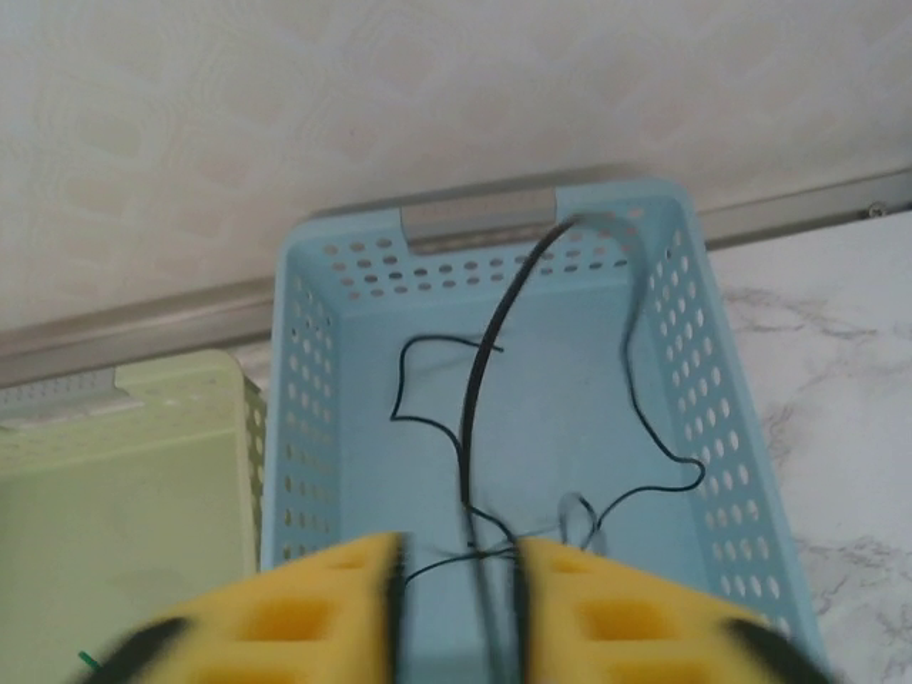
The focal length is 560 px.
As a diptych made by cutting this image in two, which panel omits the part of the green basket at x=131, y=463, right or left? Right.
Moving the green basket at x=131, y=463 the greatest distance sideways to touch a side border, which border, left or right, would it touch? Right.
